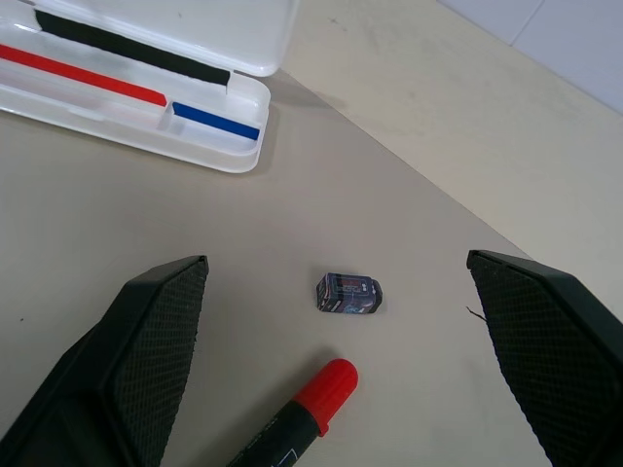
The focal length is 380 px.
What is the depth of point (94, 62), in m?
0.24
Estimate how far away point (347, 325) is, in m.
0.21
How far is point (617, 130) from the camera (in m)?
0.51
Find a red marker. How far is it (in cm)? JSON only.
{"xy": [277, 447], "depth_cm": 15.1}
